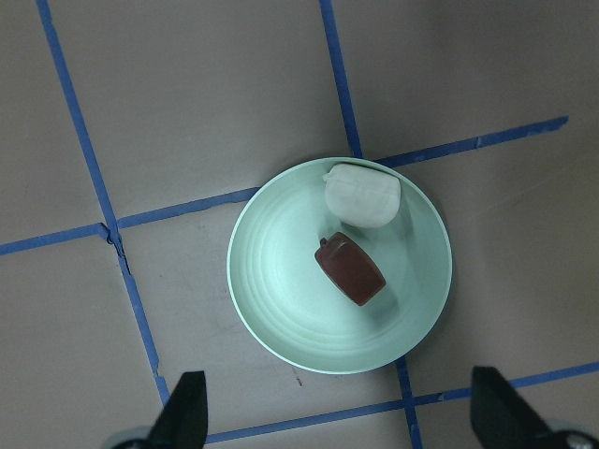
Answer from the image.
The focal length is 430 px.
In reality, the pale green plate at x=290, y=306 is 20 cm wide.
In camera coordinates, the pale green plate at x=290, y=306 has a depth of 42 cm.
